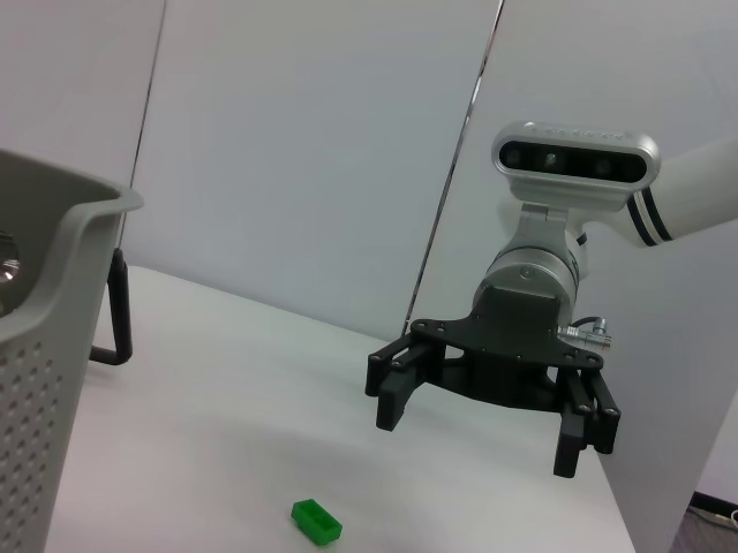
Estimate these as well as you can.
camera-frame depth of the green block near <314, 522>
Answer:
~427 mm
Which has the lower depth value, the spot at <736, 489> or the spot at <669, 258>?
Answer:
the spot at <669, 258>
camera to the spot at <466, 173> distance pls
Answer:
~819 mm
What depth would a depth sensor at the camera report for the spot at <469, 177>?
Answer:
~820 mm
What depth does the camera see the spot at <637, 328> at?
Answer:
~816 mm
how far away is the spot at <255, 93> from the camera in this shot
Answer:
~838 mm
